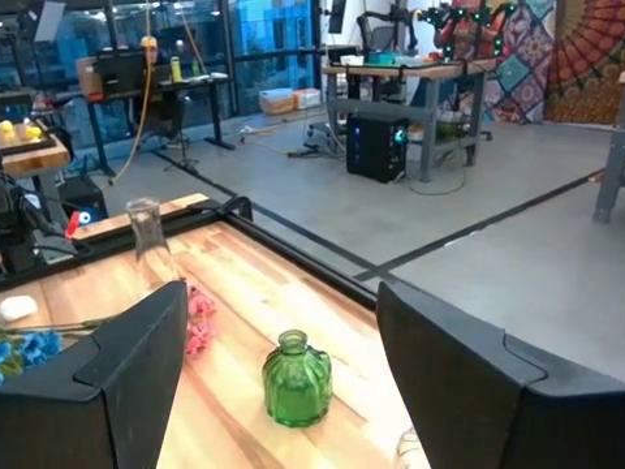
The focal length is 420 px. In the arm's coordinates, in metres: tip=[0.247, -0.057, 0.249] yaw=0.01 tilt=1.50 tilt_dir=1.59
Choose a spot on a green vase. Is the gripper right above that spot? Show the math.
Green vase: at (297, 382)
Going straight down, the gripper lands: below the image
Offset right in the image ≈ 0.012 m
Offset up in the image ≈ 0.190 m
Image right, in the arm's axes = (cos(yaw), sin(yaw)) = (cos(0.01), sin(0.01)) = (1.000, 0.010)
Image up, in the arm's axes = (-sin(yaw), cos(yaw)) = (-0.010, 1.000)
Move = offset right × image right + offset up × image up = 0.012 × (1.000, 0.010) + 0.190 × (-0.010, 1.000) = (0.010, 0.190) m
Goal = tip + move = (0.247, -0.057) + (0.010, 0.190) = (0.257, 0.133) m
Distance to move = √(0.010² + 0.190²) = 0.190 m
Lined up (within 0.02 m)? 0.190 ≥ 0.02, so no
